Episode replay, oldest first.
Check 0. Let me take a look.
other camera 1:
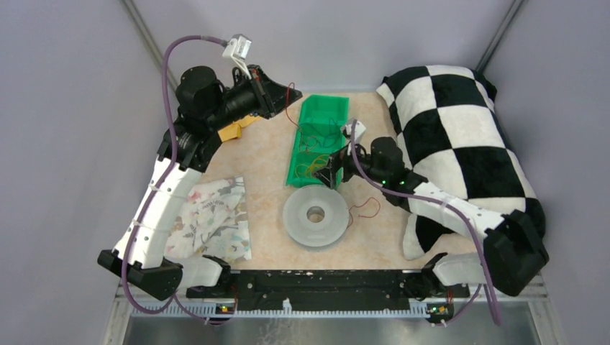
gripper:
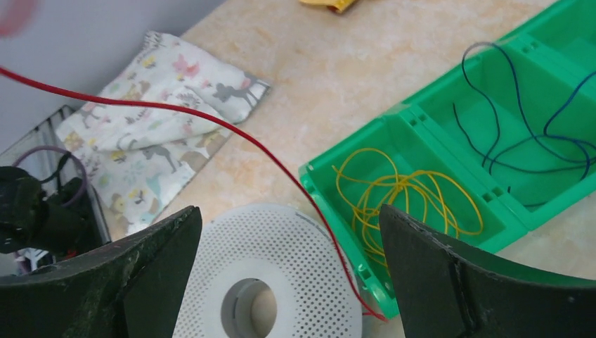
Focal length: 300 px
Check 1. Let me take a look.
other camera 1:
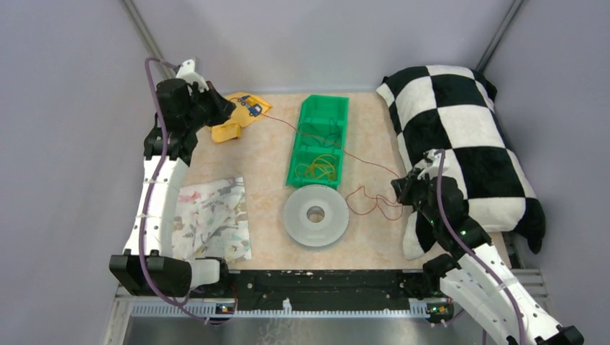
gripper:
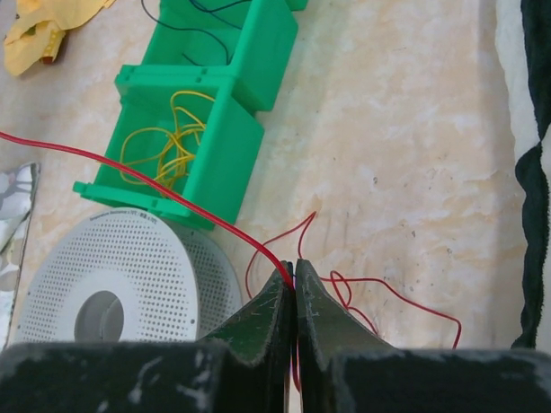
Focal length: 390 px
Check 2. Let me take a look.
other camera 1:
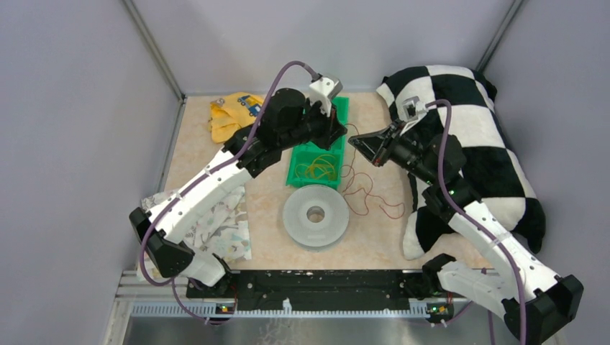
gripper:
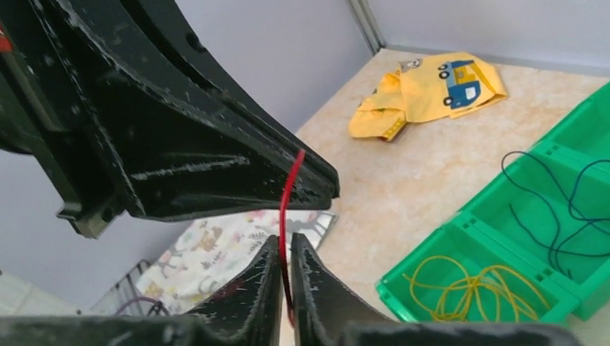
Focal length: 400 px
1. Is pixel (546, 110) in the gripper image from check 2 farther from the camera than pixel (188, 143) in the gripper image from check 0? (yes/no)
Yes.
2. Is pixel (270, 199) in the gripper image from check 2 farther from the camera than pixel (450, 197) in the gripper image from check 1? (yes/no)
No.
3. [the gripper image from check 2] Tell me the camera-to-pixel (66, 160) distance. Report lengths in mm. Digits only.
146
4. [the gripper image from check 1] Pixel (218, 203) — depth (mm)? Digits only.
342
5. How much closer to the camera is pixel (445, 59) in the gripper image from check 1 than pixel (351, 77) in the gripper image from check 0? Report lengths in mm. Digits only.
97
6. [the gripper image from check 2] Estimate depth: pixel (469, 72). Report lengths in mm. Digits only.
683
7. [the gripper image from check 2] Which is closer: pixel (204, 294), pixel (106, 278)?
pixel (204, 294)
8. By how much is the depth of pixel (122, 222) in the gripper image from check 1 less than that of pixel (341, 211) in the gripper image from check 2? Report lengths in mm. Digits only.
297
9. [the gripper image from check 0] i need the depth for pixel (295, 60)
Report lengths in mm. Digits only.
471
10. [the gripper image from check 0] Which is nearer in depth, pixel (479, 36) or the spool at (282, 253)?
spool at (282, 253)
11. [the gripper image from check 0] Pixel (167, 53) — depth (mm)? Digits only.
574
